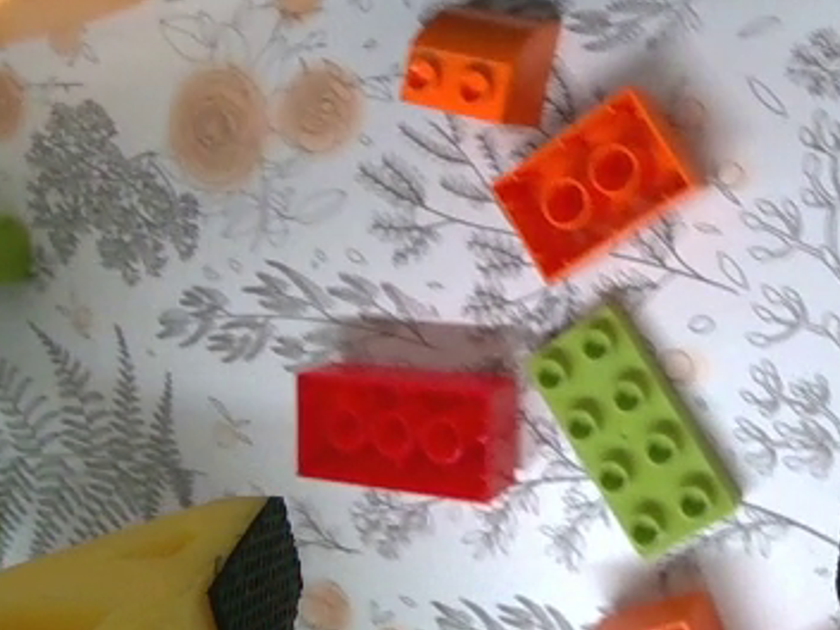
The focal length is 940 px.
Would the light green lego @ [638, 442] be in the half of this photo touching the neighbouring image if the neighbour went on the right?
yes
Tapping the orange brick @ [480, 63] on its right side as the camera sees it: will that move the orange brick @ [480, 63] away from the light green lego @ [638, 442]?
yes
